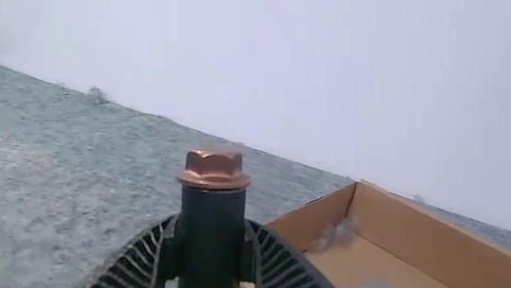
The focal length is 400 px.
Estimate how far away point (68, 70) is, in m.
0.638
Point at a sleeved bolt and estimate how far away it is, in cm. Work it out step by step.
Location: (213, 168)
Edges: (185, 168), (242, 171)
Span in the image = √((242 − 185)² + (171 − 168)²) = 57 px
True span ≈ 1.7 cm
Distance = focal length × true span / span in the image = 400 × 1.7 / 57 = 11.9 cm
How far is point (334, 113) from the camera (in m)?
0.495
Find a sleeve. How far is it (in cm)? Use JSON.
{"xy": [209, 235], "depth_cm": 11.6}
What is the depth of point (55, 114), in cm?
54.4
